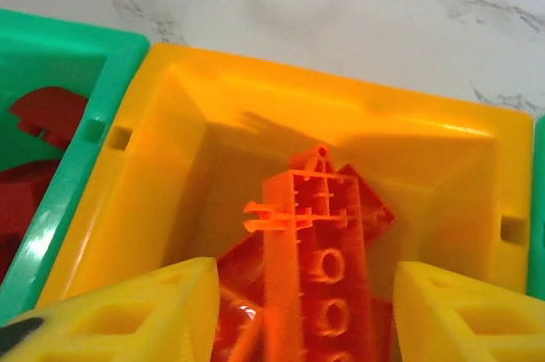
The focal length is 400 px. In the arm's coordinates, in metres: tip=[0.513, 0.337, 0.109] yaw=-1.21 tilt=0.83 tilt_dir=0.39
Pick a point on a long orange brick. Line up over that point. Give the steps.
Long orange brick: pixel (315, 255)
Spot straight below the gripper: (311, 284)
Error right in the image ~ 0.002 m
Error up in the image ~ 0.009 m
Image right, in the arm's axes = (cos(yaw), sin(yaw)) = (cos(-1.21), sin(-1.21)) = (0.353, -0.936)
Image up, in the arm's axes = (-sin(yaw), cos(yaw)) = (0.936, 0.353)
Move = error right * image right + error up * image up = 0.002 * (0.353, -0.936) + 0.009 * (0.936, 0.353) = (0.009, 0.001) m
Target = tip + move = (0.513, 0.337) + (0.009, 0.001) = (0.522, 0.338) m
Length of the move = sqrt(0.009**2 + 0.001**2) = 0.009 m
Already lined up (within 0.02 m)? 0.009 < 0.02, so yes
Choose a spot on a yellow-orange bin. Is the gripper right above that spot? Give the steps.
Yellow-orange bin: pixel (233, 113)
Spot straight below the gripper: (311, 284)
Error right in the image ~ -0.028 m
Error up in the image ~ 0.057 m
Image right, in the arm's axes = (cos(yaw), sin(yaw)) = (cos(-1.21), sin(-1.21)) = (0.353, -0.936)
Image up, in the arm's axes = (-sin(yaw), cos(yaw)) = (0.936, 0.353)
Move = error right * image right + error up * image up = -0.028 * (0.353, -0.936) + 0.057 * (0.936, 0.353) = (0.043, 0.046) m
Target = tip + move = (0.513, 0.337) + (0.043, 0.046) = (0.556, 0.383) m
Length of the move = sqrt(0.043**2 + 0.046**2) = 0.063 m
Lined up (within 0.02 m)? 0.063 >= 0.02, so no
